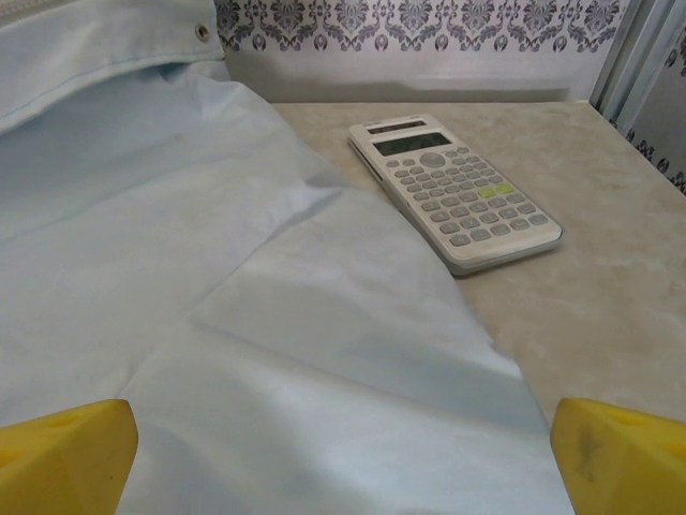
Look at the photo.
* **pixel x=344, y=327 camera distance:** 17 centimetres
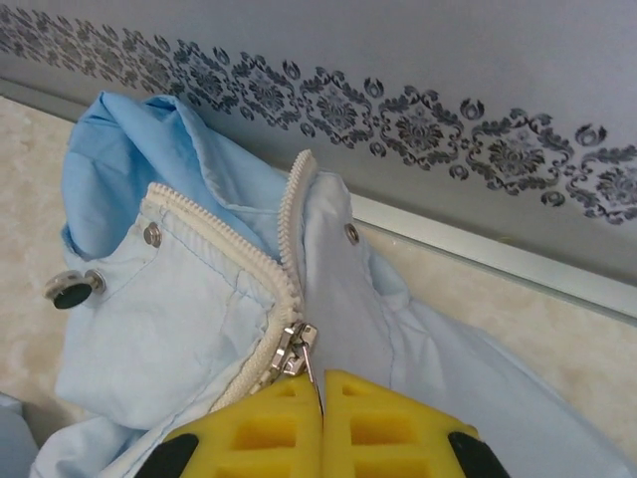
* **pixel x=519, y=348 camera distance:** 25 centimetres
